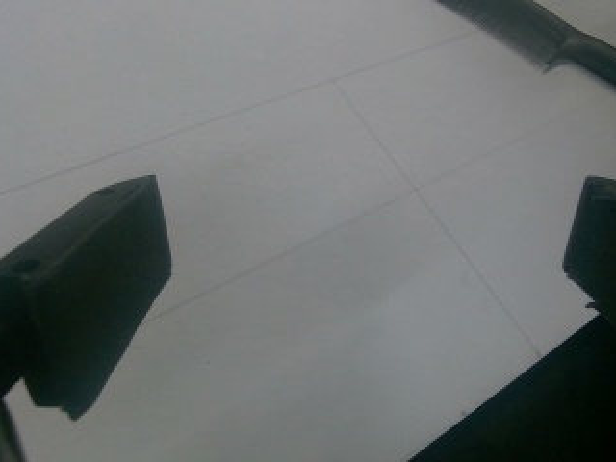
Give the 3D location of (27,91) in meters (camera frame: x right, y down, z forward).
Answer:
(-0.155, -0.077, 0.243)

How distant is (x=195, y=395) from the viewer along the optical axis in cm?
17.8

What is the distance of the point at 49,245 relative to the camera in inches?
2.59

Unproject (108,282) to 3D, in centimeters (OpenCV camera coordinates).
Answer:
(-3.3, 0.9, 7.2)

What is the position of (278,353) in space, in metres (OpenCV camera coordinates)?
(-0.013, 0.054, 0.188)

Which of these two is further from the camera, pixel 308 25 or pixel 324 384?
pixel 308 25

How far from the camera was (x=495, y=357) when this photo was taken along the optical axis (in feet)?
0.635

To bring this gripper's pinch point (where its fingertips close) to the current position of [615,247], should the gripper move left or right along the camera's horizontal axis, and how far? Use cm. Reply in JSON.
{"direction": "right", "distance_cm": 4.7}

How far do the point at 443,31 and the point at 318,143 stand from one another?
14.4cm

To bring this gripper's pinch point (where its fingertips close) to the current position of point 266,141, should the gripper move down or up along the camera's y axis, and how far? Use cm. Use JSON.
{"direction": "up", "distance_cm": 4.6}

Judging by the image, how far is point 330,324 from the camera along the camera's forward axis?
0.195 metres

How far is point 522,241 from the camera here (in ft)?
0.734

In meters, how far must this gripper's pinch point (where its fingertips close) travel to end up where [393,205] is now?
0.126

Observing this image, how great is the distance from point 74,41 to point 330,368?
245mm

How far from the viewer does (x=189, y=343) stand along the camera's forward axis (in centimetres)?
18.7

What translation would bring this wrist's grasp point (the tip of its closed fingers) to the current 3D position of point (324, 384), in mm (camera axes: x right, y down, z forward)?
(-6, 72, 76)

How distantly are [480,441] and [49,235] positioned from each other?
0.599 feet

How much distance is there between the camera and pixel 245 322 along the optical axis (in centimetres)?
19.3

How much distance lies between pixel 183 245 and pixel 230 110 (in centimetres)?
8.9

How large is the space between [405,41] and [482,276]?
177 mm

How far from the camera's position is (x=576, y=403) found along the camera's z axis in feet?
0.608

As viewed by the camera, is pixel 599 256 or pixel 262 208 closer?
pixel 599 256

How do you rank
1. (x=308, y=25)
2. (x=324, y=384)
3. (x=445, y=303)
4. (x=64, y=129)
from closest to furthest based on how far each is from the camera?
(x=324, y=384) → (x=445, y=303) → (x=64, y=129) → (x=308, y=25)

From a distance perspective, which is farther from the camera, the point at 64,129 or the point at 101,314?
the point at 64,129

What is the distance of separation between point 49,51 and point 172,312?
0.598 feet

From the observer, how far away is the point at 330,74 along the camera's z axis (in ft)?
0.883

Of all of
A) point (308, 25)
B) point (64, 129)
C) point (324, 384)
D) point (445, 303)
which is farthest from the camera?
point (308, 25)
